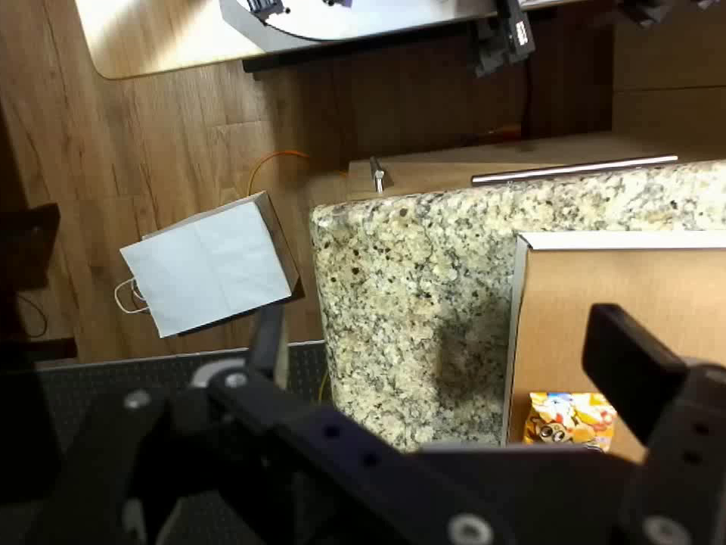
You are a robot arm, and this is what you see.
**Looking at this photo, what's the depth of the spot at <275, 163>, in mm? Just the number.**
1326

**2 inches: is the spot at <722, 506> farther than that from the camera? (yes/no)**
yes

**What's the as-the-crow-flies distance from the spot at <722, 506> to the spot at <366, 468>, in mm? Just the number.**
47

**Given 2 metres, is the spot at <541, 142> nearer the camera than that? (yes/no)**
yes

